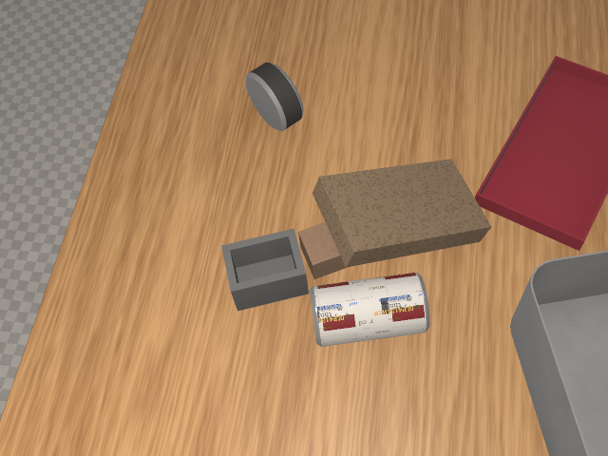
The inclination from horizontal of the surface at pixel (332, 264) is 90 degrees.
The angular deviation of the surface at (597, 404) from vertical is 90 degrees.
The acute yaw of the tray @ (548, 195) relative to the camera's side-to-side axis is 59 degrees.
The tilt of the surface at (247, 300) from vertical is 0 degrees.
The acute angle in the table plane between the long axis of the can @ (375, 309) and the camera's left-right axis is 7 degrees.
